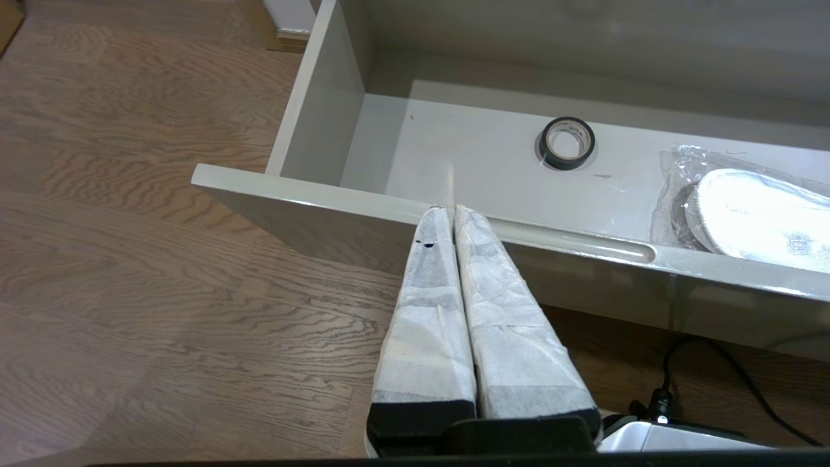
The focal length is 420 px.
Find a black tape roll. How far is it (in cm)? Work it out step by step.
Location: (572, 125)
Edge pixels: (546, 162), (586, 123)
Size in the image = sqrt((586 - 546)^2 + (162 - 123)^2) = 56 px
Real size ≈ 7.0 cm
Distance = focal length * real size / size in the image = 420 * 7.0 / 56 = 52.5 cm
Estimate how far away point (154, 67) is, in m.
1.145
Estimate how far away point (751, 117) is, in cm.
51.1
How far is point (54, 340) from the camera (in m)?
0.952
